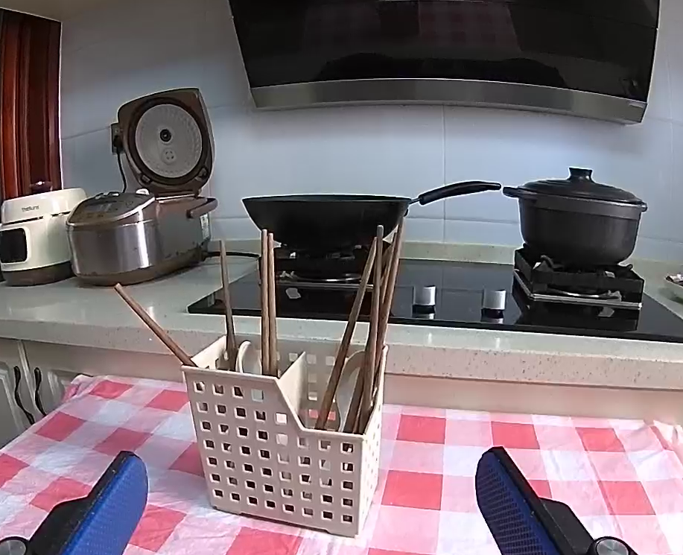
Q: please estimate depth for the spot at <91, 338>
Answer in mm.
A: The camera sees the spot at <91, 338> at a depth of 650 mm.
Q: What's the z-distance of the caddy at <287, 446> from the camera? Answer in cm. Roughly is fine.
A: Relative to the camera, the caddy at <287, 446> sits at a depth of 34 cm.
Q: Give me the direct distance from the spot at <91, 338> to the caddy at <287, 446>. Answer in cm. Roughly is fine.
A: From the spot at <91, 338> to the caddy at <287, 446> it is 47 cm.
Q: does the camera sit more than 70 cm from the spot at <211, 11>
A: yes
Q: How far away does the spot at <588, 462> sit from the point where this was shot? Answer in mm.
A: Measured from the camera, the spot at <588, 462> is 435 mm away.
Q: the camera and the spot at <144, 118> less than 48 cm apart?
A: no
